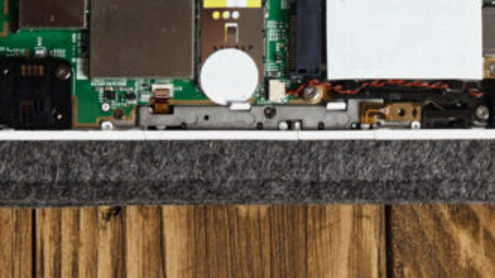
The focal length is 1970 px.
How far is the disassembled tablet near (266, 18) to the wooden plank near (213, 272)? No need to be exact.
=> The segment joining the disassembled tablet near (266, 18) and the wooden plank near (213, 272) has a length of 7 cm.
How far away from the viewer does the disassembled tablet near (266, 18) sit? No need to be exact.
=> The camera is separated from the disassembled tablet near (266, 18) by 51 cm.
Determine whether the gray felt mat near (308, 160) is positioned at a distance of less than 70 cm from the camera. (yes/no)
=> Yes.
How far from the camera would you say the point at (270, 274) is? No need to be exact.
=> The distance between the lens and the point at (270, 274) is 53 cm.
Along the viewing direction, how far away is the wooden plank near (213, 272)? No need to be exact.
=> The camera sees the wooden plank near (213, 272) at a depth of 53 cm.
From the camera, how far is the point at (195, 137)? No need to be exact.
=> In this image, the depth of the point at (195, 137) is roughly 51 cm.
